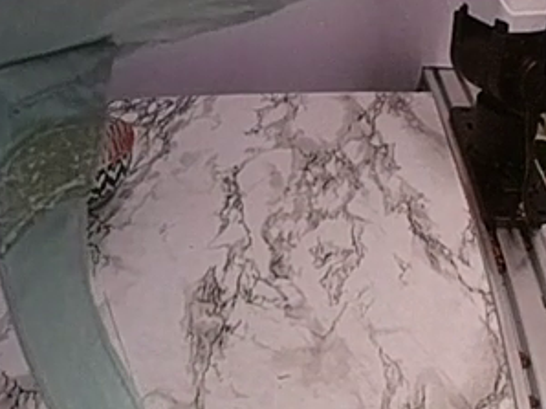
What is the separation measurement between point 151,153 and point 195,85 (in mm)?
186

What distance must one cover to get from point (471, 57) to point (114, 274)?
0.350 meters

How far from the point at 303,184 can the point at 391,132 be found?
0.130 meters

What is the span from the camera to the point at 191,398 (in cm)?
37.8

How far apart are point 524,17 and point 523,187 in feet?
0.482

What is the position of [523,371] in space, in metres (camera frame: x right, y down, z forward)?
(0.172, 0.108, 0.387)

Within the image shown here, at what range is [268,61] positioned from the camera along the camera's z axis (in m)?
0.760

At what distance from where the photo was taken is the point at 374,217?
1.707 feet

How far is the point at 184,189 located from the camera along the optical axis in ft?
1.861

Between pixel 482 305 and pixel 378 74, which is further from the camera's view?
pixel 378 74

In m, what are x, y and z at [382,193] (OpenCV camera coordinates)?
(0.097, -0.010, 0.546)

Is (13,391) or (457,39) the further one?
(457,39)

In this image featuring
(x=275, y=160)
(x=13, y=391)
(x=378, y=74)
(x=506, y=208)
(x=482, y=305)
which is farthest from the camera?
(x=378, y=74)

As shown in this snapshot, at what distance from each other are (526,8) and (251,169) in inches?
11.42

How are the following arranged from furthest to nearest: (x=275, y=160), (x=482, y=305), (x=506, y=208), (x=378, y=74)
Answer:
(x=378, y=74), (x=275, y=160), (x=506, y=208), (x=482, y=305)

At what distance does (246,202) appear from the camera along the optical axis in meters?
0.545

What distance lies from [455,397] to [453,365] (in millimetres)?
26

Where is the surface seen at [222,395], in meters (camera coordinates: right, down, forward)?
(-0.030, 0.121, 0.381)

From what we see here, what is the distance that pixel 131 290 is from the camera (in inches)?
18.20

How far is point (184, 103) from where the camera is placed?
707 millimetres

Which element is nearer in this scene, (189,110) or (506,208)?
(506,208)

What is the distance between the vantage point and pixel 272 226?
516 millimetres

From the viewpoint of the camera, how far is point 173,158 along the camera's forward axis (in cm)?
61.3
